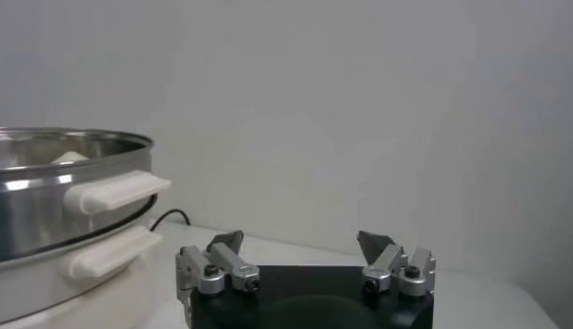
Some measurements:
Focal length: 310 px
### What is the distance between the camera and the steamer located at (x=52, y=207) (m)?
It's about 0.249 m away.

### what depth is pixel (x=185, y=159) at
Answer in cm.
Close to 65.5 cm.

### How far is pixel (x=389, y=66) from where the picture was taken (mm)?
About 507 mm from the camera.

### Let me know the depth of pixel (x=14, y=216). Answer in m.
0.234 m or so.

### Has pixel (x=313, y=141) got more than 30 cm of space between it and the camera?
Yes.

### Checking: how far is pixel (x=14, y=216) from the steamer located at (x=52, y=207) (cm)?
It comes to 2.4 cm.

